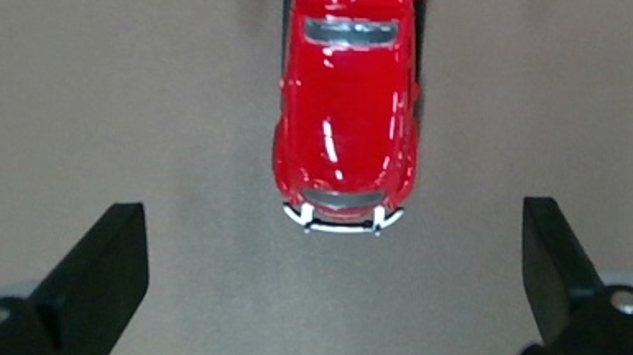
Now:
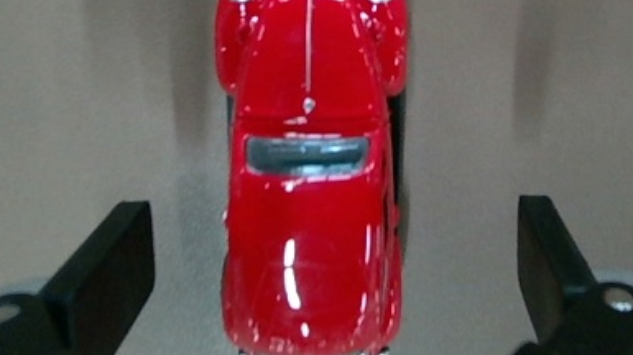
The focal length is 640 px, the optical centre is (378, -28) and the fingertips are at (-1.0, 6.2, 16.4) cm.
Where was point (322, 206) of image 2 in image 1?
[359, 71]
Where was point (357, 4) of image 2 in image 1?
out of view
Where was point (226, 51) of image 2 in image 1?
out of view
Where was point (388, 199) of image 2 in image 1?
[411, 75]
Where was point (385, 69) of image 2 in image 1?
out of view
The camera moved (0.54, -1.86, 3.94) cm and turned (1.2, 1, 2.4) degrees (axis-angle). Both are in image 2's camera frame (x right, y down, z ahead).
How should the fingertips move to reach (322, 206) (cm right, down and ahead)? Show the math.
Same point in image 1: (359, 71)
Lens distortion: small
Corrected for the turn = (359, 71) rotated by (-1.2, -1, -2.4) degrees = (352, 86)
Shift in y = 86 - 206 = -120 px
Pixels from centre = 86 - (-28) = 114 px
Depth = (focal length * move down - pixels from centre * move ahead) / shift = (640 * (-1.86) - 114 * 3.94) / (-120) = (-1190.4 - 449.16) / (-120) = -1639.56 / (-120) = 13.7 cm
Right of the camera = (x - centre x) * depth / focal length = (322 - 378) * 13.7 / 640 = -1.2 cm
Down from the camera = (y - centre y) * depth / focal length = (206 - (-28)) * 13.7 / 640 = 5.0 cm
Offset = (right, down, depth) - fingertips = (-1.2, 5.0, 13.7) - (-1.0, 6.2, 16.4) = (-0.2, -1.2, -2.7) cm
If I closed now, would that point be between the fingertips? maybe
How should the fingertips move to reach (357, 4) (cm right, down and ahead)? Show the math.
Same point in image 1: out of view, so can't triangulate
Depth ≈ 14.6 cm
Right of the camera = (x - centre x) * depth / focal length = (357 - 378) * 14.6 / 640 = -0.5 cm
Down from the camera = (y - centre y) * depth / focal length = (4 - (-28)) * 14.6 / 640 = 0.7 cm
Offset = (right, down, depth) - fingertips = (-0.5, 0.7, 14.6) - (-1.0, 6.2, 16.4) = (0.5, -5.5, -1.8) cm
If I closed now, would that point be between the fingertips? no
